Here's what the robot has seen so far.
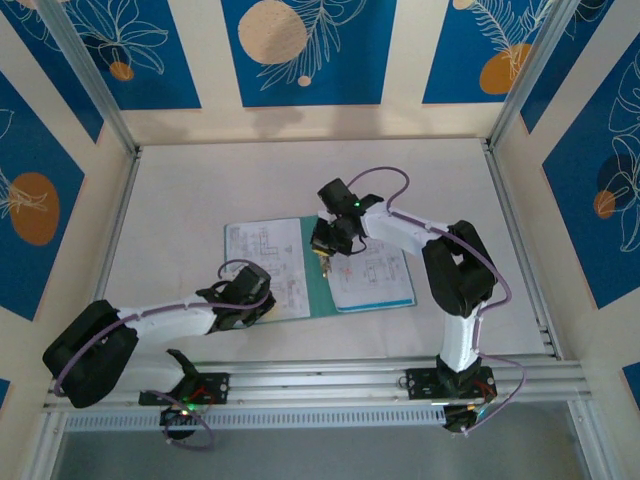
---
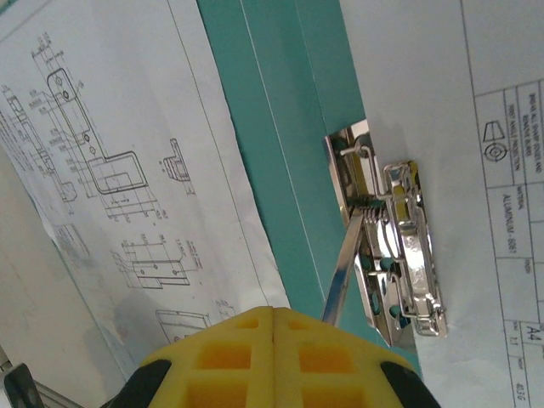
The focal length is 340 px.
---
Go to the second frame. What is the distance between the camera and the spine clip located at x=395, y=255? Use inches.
4.8
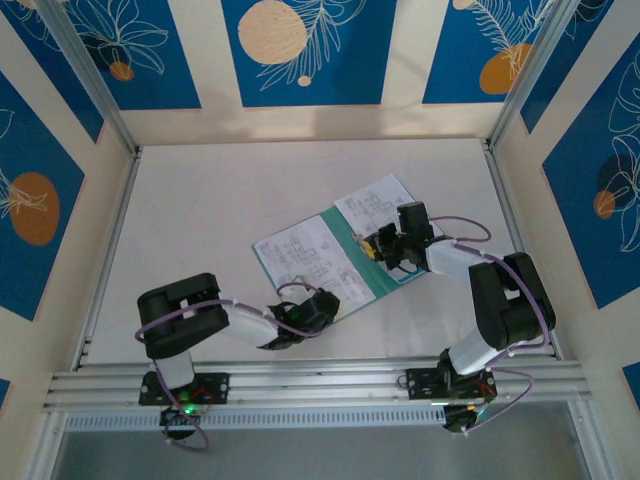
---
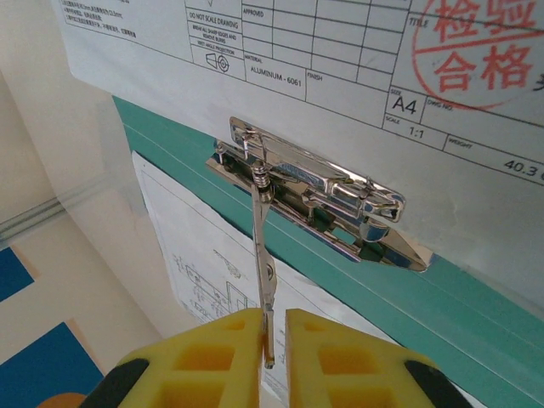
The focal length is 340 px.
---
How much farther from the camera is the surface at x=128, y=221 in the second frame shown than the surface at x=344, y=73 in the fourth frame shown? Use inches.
4.7
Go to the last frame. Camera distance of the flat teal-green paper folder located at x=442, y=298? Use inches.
3.9
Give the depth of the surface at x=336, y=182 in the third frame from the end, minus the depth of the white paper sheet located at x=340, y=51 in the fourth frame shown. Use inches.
1.7
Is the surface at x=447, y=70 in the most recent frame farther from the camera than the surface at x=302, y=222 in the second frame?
no
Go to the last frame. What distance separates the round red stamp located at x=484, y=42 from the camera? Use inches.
2.3
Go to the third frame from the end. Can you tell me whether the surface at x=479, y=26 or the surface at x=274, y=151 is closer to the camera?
surface at x=479, y=26
